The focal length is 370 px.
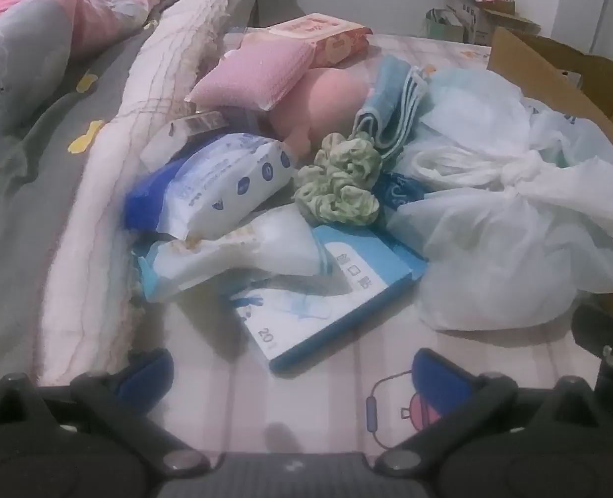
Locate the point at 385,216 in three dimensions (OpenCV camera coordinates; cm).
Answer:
(5.6, -2.4, 26.0)

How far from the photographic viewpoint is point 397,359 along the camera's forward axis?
228mm

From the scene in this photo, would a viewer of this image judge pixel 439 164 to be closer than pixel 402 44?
Yes

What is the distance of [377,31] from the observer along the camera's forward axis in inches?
69.00

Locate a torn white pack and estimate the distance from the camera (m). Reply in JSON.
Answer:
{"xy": [235, 249], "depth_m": 0.215}

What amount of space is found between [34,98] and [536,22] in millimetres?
1872

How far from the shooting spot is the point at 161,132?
274mm

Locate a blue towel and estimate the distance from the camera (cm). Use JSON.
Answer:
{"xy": [394, 100], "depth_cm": 29.7}

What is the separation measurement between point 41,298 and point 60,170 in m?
0.139

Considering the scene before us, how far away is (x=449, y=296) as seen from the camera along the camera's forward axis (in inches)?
8.84

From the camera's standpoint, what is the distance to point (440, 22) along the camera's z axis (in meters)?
1.502

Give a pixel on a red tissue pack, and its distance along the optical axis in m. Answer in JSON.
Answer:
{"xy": [320, 33], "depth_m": 0.458}

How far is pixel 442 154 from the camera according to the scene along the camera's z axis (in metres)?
0.246

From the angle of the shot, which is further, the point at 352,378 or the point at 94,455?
the point at 352,378

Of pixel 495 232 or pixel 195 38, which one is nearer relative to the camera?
pixel 495 232

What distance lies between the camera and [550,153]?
207 millimetres

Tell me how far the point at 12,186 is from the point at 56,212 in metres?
0.105

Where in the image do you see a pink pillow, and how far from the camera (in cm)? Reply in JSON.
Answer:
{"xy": [255, 71], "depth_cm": 29.0}

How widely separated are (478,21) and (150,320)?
180.3cm

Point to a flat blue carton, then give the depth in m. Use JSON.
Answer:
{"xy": [339, 294], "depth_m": 0.231}

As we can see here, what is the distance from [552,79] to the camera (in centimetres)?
27.5

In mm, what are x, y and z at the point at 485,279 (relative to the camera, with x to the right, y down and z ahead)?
(110, 18, 208)

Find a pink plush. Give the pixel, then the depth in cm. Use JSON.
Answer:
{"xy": [320, 105], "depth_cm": 30.9}
